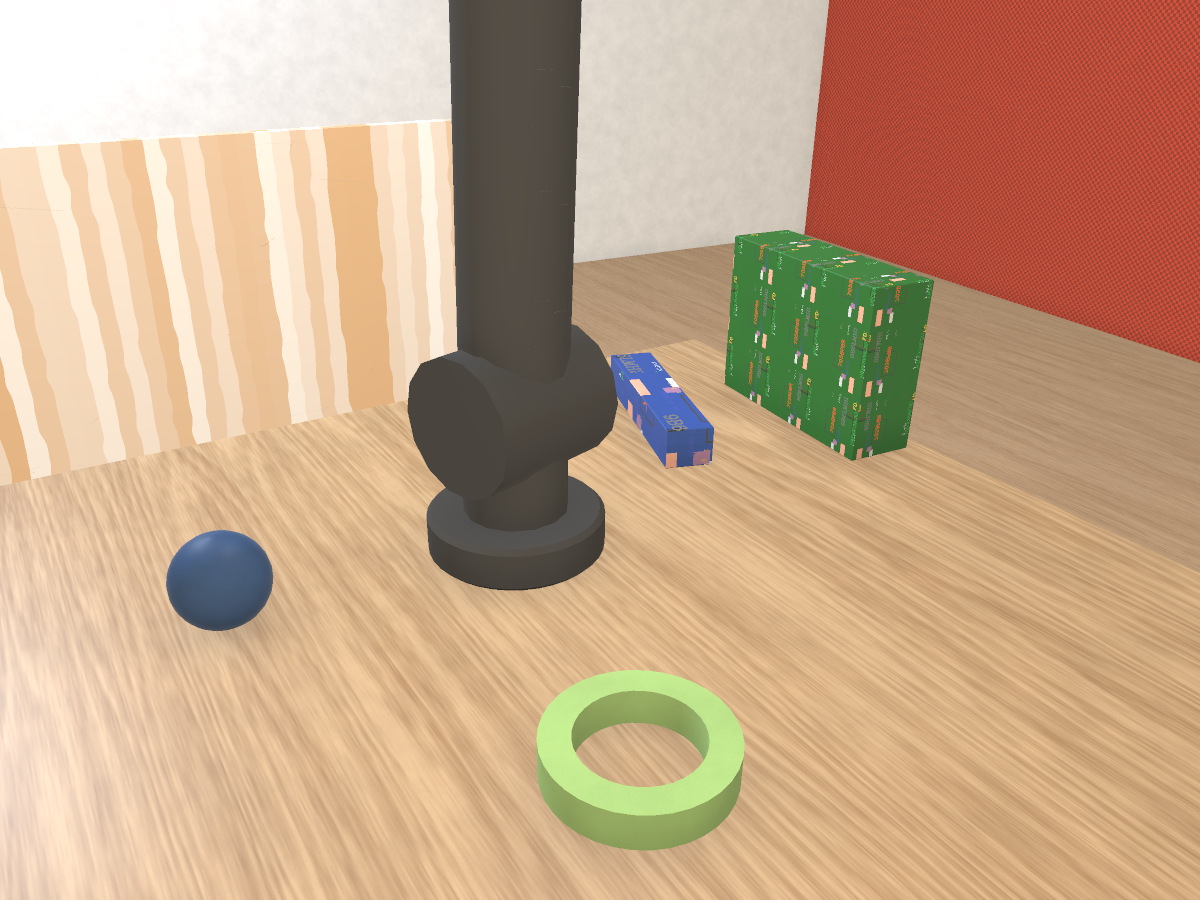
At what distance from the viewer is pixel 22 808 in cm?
51.4

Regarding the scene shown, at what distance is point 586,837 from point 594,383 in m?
0.316

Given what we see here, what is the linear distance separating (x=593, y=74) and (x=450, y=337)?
9.673 feet

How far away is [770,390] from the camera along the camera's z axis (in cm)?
99.9

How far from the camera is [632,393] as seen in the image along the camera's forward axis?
97.4cm

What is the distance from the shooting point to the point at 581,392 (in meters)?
0.690

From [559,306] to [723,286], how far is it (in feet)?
11.258

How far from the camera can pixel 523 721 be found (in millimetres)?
580

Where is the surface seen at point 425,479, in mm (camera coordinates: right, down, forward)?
(-154, 26, 860)

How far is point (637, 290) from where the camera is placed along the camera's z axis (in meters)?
3.924

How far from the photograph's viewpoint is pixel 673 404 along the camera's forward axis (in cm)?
92.5

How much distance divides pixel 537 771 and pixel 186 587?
0.849 ft

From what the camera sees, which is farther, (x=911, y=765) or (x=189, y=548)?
(x=189, y=548)

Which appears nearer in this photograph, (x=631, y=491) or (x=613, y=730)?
(x=613, y=730)

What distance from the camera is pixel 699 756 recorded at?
556 millimetres

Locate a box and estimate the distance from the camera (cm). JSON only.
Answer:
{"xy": [662, 411], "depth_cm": 90.9}

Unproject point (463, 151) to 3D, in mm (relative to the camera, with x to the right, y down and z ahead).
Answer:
(-85, -185, 605)
